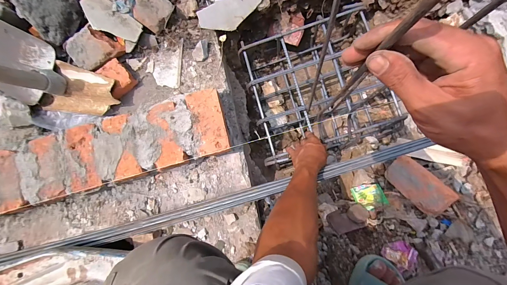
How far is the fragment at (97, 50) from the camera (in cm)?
63.9
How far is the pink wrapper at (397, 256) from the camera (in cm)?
58.3
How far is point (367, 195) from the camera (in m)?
0.67
